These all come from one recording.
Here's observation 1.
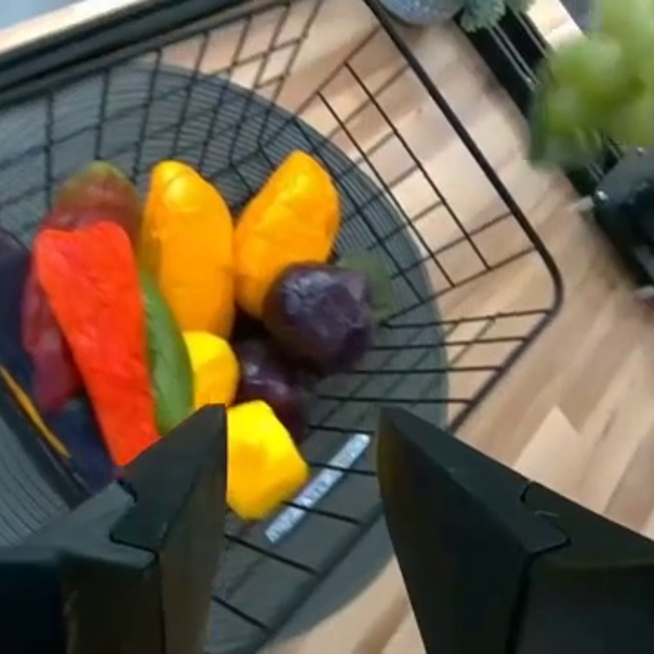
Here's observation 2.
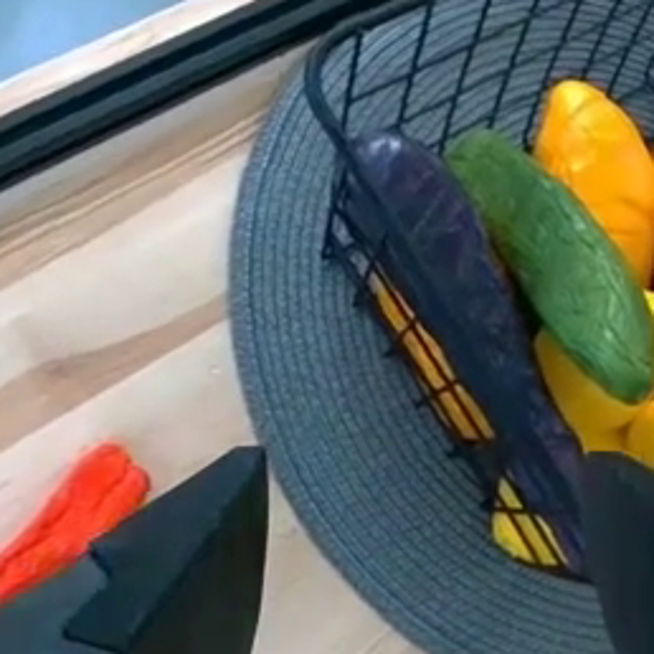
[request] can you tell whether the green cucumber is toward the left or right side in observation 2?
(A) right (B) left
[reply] A
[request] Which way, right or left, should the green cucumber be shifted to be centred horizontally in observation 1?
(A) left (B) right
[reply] B
